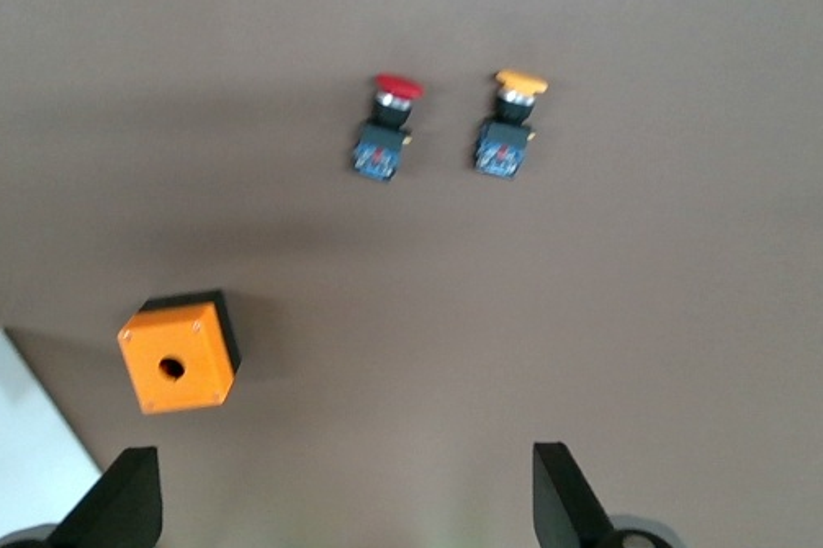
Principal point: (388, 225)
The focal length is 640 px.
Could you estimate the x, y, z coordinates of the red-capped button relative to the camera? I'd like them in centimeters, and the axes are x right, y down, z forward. (0.4, -10.6, 47.8)
